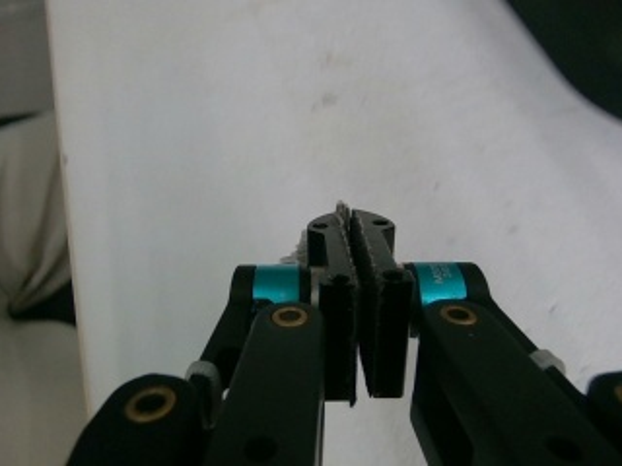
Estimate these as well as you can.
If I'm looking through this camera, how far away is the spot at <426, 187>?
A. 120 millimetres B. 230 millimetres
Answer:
B. 230 millimetres
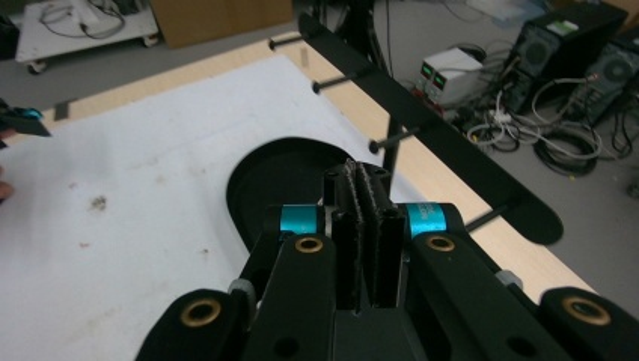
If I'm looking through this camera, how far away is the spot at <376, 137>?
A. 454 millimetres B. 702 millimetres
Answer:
A. 454 millimetres
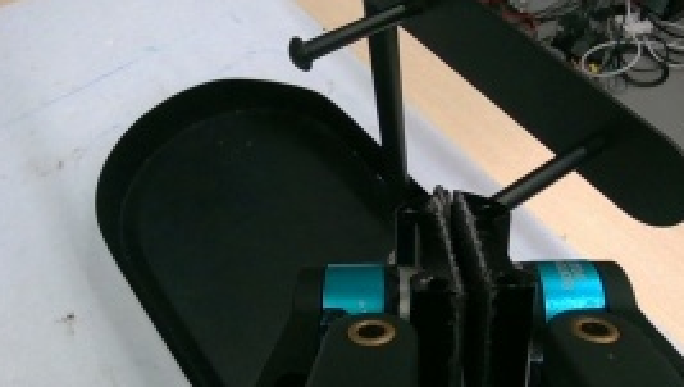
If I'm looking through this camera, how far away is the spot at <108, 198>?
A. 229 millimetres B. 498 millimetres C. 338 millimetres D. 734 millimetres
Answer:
C. 338 millimetres
